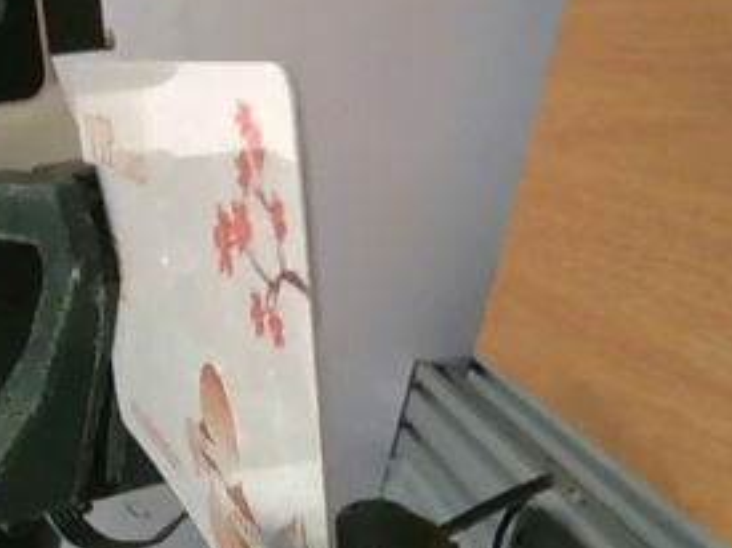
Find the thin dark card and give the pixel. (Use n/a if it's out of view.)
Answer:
n/a
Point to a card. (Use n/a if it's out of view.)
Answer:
(x=208, y=296)
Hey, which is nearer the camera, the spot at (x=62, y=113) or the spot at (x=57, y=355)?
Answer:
the spot at (x=57, y=355)
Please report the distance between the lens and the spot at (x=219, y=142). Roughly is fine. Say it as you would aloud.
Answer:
four inches
